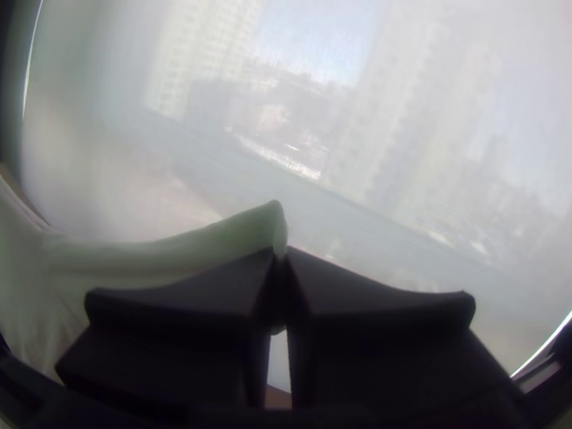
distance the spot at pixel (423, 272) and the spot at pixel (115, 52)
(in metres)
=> 0.795 metres.
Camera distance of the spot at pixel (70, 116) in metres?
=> 0.563 metres.
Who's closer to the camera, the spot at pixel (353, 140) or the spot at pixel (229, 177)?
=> The spot at pixel (353, 140).
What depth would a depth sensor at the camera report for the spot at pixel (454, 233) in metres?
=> 0.402 metres.
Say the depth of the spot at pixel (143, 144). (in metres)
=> 0.525 metres.
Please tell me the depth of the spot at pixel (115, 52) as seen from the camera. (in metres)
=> 0.452 metres.
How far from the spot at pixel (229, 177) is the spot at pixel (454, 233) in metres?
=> 0.418 metres.
